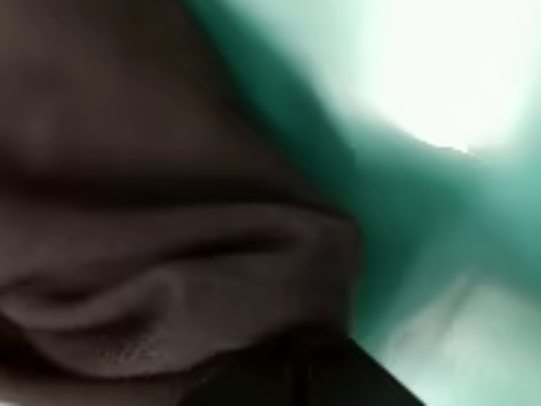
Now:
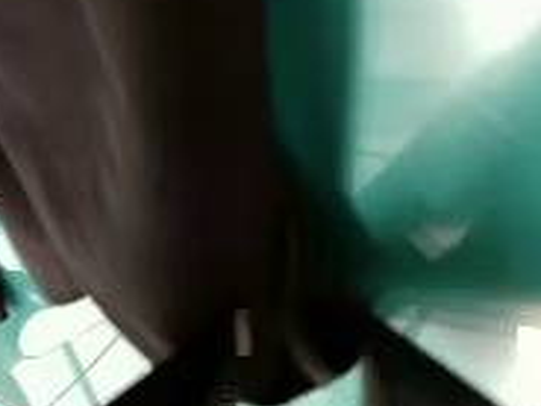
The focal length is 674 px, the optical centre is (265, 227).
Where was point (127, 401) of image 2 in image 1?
on the gripper
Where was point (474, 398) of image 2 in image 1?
on the gripper
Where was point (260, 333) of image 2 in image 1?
moved
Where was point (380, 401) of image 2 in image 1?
on the gripper
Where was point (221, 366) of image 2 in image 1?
on the gripper
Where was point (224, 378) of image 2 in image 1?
on the gripper
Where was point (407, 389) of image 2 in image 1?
on the gripper
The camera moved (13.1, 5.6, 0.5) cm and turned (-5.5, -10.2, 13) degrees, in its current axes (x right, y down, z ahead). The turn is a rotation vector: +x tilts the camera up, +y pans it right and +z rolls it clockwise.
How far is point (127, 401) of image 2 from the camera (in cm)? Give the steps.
In image 1: it moves with the camera, so can't triangulate
Estimated depth ~ 11.2 cm
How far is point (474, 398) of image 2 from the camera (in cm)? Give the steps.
In image 1: it moves with the camera, so can't triangulate
Estimated depth ~ 12.1 cm
